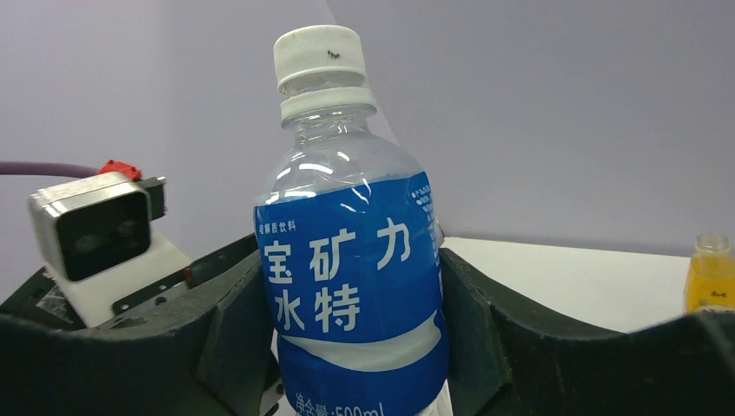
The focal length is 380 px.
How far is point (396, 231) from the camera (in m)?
0.10
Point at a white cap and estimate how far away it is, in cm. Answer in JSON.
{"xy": [315, 49], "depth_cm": 11.3}
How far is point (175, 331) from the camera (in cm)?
6.7
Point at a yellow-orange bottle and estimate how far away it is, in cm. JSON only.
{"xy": [711, 279], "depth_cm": 44.0}
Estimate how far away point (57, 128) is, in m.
0.51
